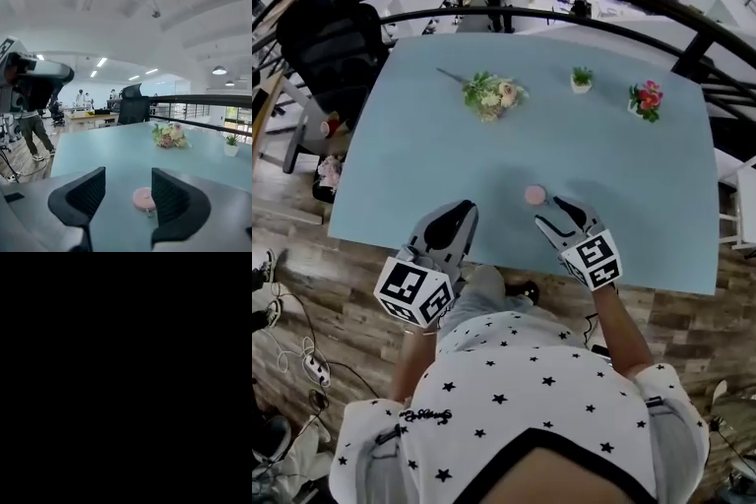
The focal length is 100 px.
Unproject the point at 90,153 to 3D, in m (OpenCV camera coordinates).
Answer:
(-0.140, 0.107, 0.378)

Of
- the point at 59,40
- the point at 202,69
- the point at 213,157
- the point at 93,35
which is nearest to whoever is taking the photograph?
the point at 213,157

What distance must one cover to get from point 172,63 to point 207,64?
8.755 feet

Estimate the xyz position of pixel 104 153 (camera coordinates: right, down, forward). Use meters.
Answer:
(-0.081, 0.107, 0.375)

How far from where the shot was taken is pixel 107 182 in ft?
0.758

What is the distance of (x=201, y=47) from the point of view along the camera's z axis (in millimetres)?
2773

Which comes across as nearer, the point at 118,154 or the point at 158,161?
the point at 158,161

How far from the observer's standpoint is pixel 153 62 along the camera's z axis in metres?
2.988

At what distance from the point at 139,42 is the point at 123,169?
355.6 centimetres

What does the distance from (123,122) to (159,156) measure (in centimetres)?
92.8

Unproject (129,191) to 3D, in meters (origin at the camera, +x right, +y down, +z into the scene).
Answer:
(0.008, 0.146, 0.204)

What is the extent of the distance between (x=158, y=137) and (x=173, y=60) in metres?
4.414

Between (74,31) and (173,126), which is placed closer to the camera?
(173,126)

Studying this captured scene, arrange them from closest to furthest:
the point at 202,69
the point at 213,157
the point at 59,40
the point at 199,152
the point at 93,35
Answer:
the point at 213,157 → the point at 199,152 → the point at 59,40 → the point at 93,35 → the point at 202,69

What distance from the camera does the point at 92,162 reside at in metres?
0.318

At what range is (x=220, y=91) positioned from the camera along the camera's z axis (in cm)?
473.5

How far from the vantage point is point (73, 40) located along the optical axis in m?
1.706

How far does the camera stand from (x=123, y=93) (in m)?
1.186

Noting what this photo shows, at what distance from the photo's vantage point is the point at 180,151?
0.363 m

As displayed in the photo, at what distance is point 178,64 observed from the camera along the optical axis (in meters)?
3.528

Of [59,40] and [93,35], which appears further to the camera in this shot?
[93,35]

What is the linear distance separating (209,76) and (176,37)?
392.5cm

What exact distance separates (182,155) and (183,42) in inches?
189.58
